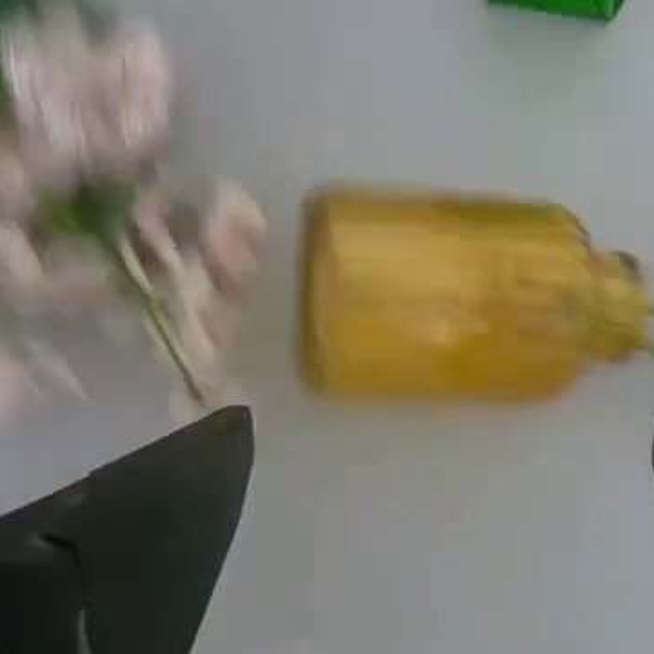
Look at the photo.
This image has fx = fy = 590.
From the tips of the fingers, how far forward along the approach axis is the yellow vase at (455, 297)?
46 mm
